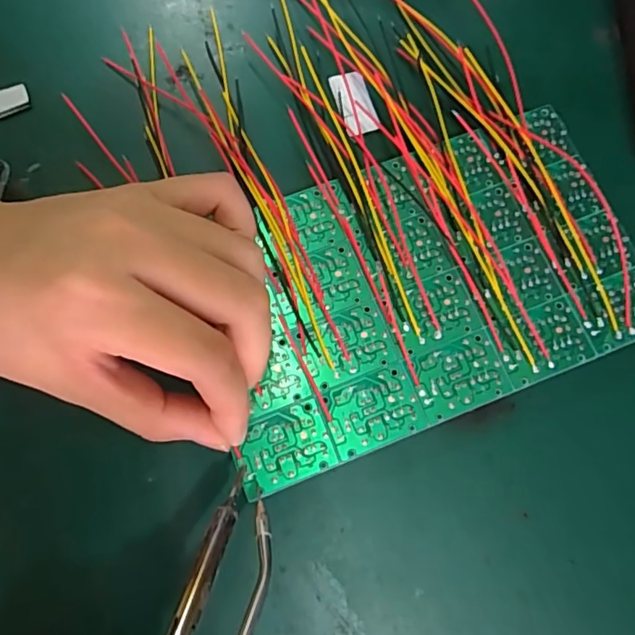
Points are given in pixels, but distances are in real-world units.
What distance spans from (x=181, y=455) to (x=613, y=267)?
0.18m

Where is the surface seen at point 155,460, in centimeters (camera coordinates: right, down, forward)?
(-6.1, 5.3, 20.8)

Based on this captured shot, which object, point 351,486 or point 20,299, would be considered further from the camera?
point 351,486

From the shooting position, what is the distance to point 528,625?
8.15 inches

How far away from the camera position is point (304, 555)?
207mm

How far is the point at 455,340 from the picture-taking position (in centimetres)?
21.0

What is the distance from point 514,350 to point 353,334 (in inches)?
2.38

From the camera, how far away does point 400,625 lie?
205 mm

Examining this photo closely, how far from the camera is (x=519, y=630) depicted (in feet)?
0.68

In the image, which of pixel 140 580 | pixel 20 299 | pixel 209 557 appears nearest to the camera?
pixel 20 299

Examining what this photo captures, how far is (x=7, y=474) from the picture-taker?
0.21m

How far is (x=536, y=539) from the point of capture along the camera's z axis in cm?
21.3

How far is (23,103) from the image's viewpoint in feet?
0.75

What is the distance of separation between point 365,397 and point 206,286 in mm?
77

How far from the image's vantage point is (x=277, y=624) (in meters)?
0.20

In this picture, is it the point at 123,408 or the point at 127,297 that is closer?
the point at 127,297

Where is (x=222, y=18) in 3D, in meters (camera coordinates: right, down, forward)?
(-0.044, -0.139, 0.245)

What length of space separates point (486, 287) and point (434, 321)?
0.98 inches

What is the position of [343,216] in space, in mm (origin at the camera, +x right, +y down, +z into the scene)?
(10, -40, 217)

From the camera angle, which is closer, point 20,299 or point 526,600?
point 20,299

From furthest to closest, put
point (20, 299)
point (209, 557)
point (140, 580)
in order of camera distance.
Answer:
point (140, 580) → point (209, 557) → point (20, 299)

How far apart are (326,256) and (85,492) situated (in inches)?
5.02

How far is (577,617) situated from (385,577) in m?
0.07
